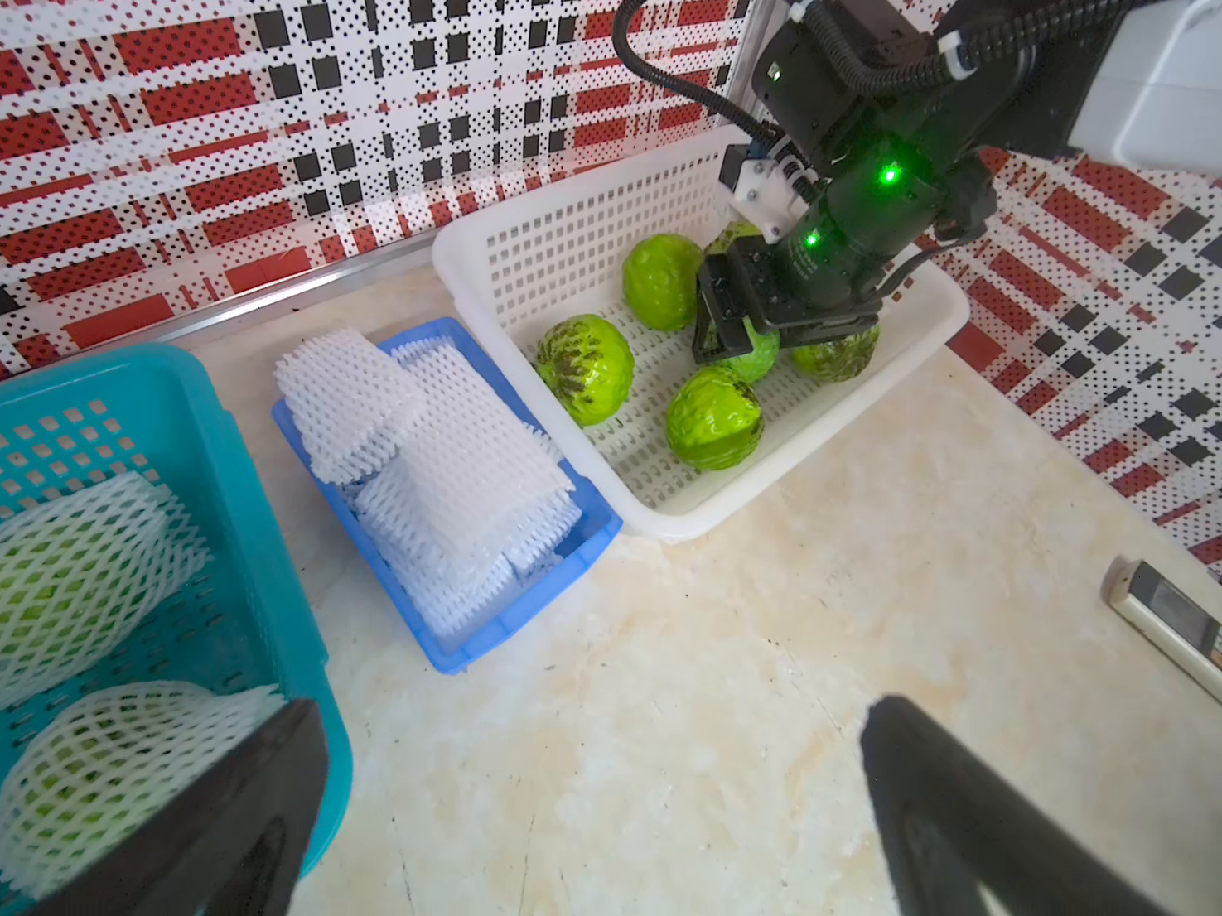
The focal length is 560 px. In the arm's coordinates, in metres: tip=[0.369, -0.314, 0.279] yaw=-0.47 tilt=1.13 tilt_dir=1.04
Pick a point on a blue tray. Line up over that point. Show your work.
Blue tray: at (504, 628)
Spot straight below the gripper: (528, 824)
Offset right in the picture ~ -0.021 m
Offset up in the picture ~ 0.078 m
Picture right, in the arm's axes = (cos(yaw), sin(yaw)) = (cos(-0.47), sin(-0.47)) = (0.892, -0.453)
Picture up, in the arm's axes = (-sin(yaw), cos(yaw)) = (0.453, 0.892)
Move = offset right * picture right + offset up * picture up = -0.021 * (0.892, -0.453) + 0.078 * (0.453, 0.892) = (0.017, 0.079) m
Goal = tip + move = (0.369, -0.314) + (0.017, 0.079) = (0.386, -0.235) m
Length of the move = sqrt(0.017**2 + 0.079**2) = 0.081 m
Lined up before the move (within 0.02 m)? 0.081 >= 0.02, so no
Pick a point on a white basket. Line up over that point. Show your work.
White basket: at (531, 258)
Spot straight below the gripper: (528, 824)
Offset right in the picture ~ -0.025 m
Offset up in the picture ~ 0.344 m
Picture right, in the arm's axes = (cos(yaw), sin(yaw)) = (cos(-0.47), sin(-0.47)) = (0.892, -0.453)
Picture up, in the arm's axes = (-sin(yaw), cos(yaw)) = (0.453, 0.892)
Move = offset right * picture right + offset up * picture up = -0.025 * (0.892, -0.453) + 0.344 * (0.453, 0.892) = (0.134, 0.318) m
Goal = tip + move = (0.369, -0.314) + (0.134, 0.318) = (0.503, 0.004) m
Length of the move = sqrt(0.134**2 + 0.318**2) = 0.345 m
Lined up before the move (within 0.02 m)? 0.345 >= 0.02, so no
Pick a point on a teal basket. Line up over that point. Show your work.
Teal basket: at (139, 421)
Spot straight below the gripper: (528, 824)
Offset right in the picture ~ -0.232 m
Offset up in the picture ~ 0.168 m
Picture right, in the arm's axes = (cos(yaw), sin(yaw)) = (cos(-0.47), sin(-0.47)) = (0.892, -0.453)
Picture up, in the arm's axes = (-sin(yaw), cos(yaw)) = (0.453, 0.892)
Move = offset right * picture right + offset up * picture up = -0.232 * (0.892, -0.453) + 0.168 * (0.453, 0.892) = (-0.131, 0.255) m
Goal = tip + move = (0.369, -0.314) + (-0.131, 0.255) = (0.238, -0.059) m
Length of the move = sqrt((-0.131)**2 + 0.255**2) = 0.287 m
Lined up before the move (within 0.02 m)? 0.287 >= 0.02, so no
